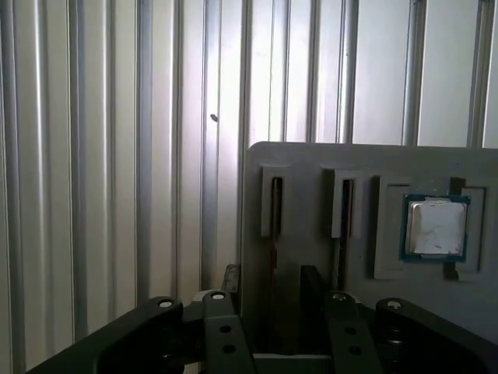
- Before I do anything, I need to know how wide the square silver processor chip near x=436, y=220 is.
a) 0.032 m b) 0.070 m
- a
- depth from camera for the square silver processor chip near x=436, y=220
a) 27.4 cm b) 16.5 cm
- b
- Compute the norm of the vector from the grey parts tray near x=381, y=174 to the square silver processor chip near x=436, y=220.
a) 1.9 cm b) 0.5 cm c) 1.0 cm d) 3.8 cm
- d
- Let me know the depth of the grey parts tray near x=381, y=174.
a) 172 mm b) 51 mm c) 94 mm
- a
